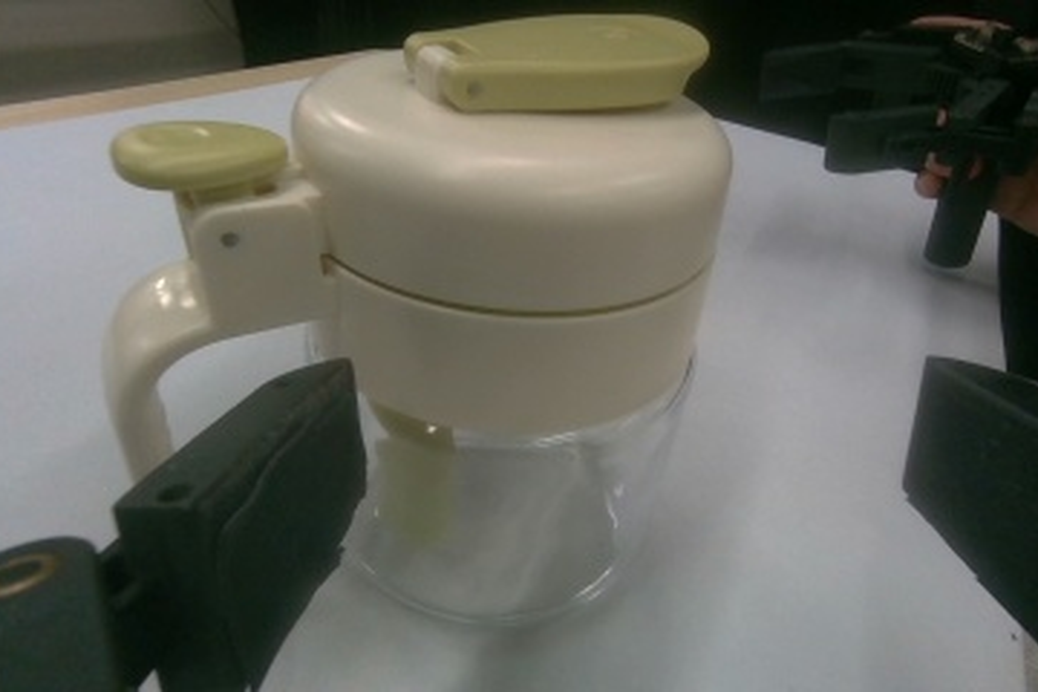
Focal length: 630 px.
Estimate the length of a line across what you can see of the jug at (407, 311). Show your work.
Actual size: about 9.4 cm
Edge pixels: (124, 299), (697, 324)
Size in the image = sqrt((697 - 124)^2 + (324 - 299)^2) = 574 px
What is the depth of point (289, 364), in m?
0.221
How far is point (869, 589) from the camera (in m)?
0.182
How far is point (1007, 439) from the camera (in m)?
0.072
